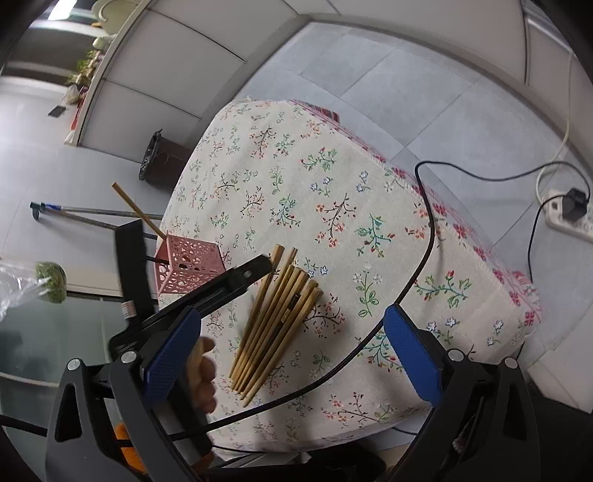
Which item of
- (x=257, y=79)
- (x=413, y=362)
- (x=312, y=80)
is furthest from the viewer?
(x=257, y=79)

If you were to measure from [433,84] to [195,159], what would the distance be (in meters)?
0.652

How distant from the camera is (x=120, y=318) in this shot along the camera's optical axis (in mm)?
485

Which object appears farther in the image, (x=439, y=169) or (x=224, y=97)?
(x=224, y=97)

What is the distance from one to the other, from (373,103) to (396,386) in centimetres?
65.0

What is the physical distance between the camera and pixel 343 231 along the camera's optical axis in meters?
0.240

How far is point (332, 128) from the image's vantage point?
26.6cm

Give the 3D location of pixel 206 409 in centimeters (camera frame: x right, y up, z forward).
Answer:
(-7.7, -14.6, 15.4)

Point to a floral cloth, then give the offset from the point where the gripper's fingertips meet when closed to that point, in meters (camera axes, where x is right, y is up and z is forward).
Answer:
[297, 193], offset (0.004, 0.103, 0.160)

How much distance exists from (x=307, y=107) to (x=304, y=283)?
0.899 ft

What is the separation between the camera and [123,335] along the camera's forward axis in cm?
11.8

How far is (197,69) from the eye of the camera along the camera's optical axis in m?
0.814

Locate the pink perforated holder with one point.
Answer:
[189,265]

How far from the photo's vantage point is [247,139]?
0.364m

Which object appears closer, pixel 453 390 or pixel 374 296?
pixel 453 390

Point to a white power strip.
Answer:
[578,228]

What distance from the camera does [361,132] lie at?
542mm

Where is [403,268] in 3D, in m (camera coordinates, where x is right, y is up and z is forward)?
(0.102, -0.022, 0.192)

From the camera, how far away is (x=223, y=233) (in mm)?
388

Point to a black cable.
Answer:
[415,274]

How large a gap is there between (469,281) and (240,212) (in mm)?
329

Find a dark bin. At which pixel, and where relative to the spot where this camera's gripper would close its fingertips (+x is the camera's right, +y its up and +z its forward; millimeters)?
(163,163), offset (-631, 434, 807)
